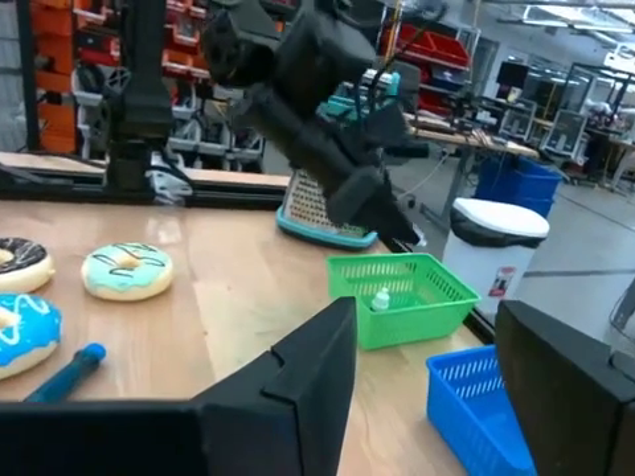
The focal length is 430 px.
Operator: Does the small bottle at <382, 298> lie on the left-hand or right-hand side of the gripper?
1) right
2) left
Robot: 2)
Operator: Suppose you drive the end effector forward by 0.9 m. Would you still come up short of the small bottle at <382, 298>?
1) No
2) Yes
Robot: 1)
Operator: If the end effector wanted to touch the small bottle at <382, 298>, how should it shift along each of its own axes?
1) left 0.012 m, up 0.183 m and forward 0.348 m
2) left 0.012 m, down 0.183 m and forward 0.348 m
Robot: 2)
